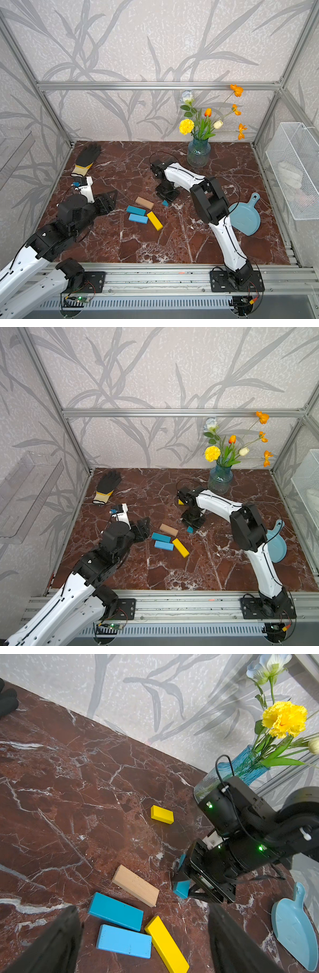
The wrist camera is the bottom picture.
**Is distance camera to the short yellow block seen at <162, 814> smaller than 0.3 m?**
no

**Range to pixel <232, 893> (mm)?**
It's roughly 324 mm from the lens.

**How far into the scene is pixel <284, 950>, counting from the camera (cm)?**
About 47.7 cm from the camera.

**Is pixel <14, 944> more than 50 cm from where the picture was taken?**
no

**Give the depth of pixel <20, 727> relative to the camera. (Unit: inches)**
Looks like 14.5 in.

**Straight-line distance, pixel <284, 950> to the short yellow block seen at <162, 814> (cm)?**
About 44.0 cm.

